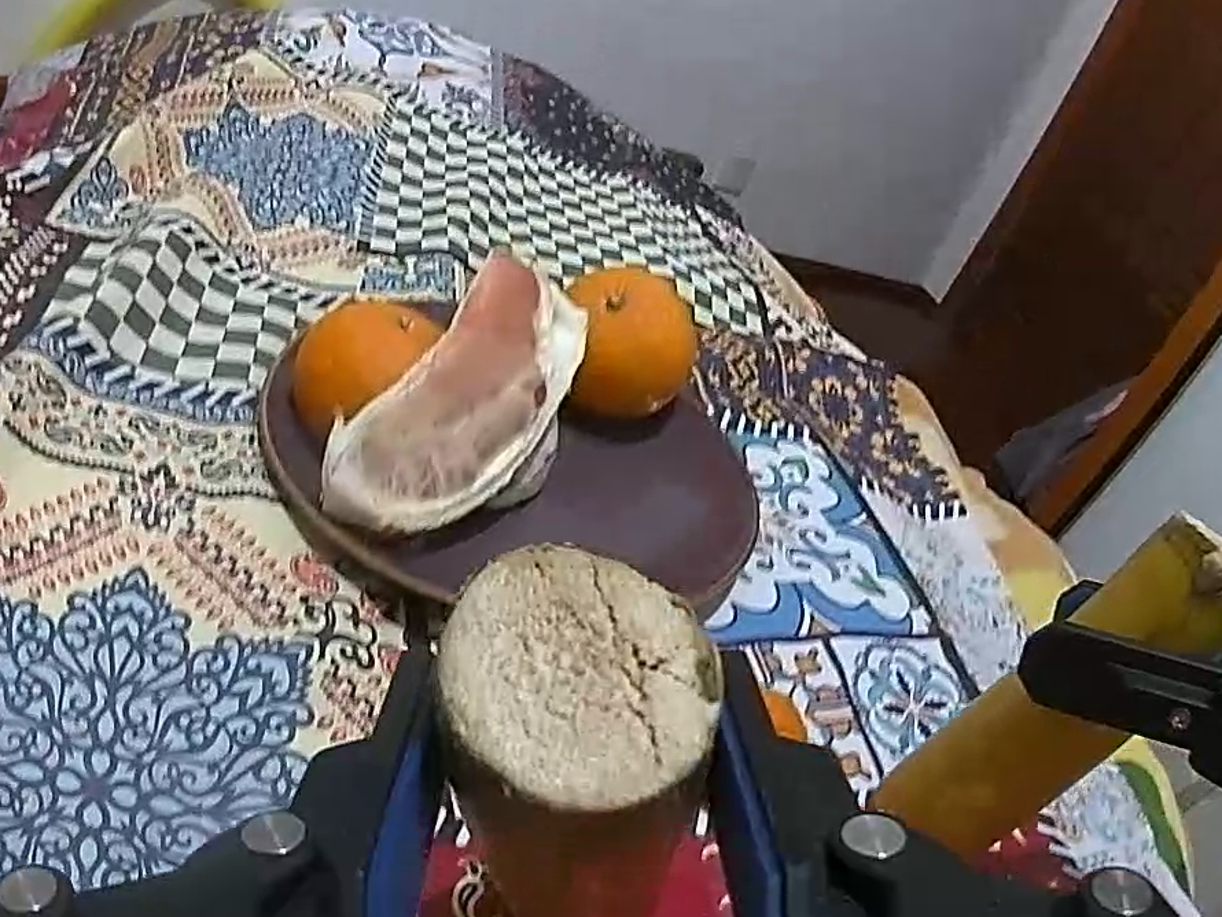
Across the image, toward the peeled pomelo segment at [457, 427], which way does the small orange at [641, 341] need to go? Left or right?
left
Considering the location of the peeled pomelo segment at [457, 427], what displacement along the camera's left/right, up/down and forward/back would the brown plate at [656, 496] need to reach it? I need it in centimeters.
7.1 centimeters left; 2.5 centimeters up; 6.9 centimeters back
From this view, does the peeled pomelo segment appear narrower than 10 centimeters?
yes
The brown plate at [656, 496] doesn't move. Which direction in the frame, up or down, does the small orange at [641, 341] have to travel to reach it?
down
